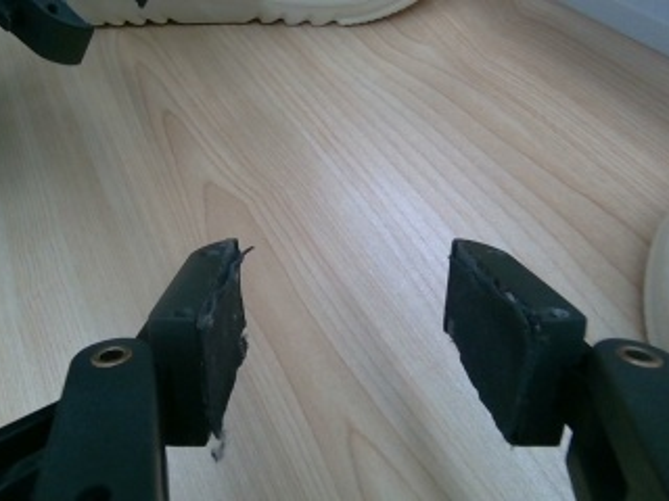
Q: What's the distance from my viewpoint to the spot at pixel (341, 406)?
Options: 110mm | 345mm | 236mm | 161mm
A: 161mm
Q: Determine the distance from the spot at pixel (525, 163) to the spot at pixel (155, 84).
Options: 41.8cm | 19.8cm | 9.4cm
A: 19.8cm
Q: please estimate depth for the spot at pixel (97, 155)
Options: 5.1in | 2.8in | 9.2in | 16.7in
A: 9.2in
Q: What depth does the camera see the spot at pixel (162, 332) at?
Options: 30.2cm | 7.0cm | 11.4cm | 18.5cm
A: 7.0cm
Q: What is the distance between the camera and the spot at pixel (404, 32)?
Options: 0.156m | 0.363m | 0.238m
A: 0.238m
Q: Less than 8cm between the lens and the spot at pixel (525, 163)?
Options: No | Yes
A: No
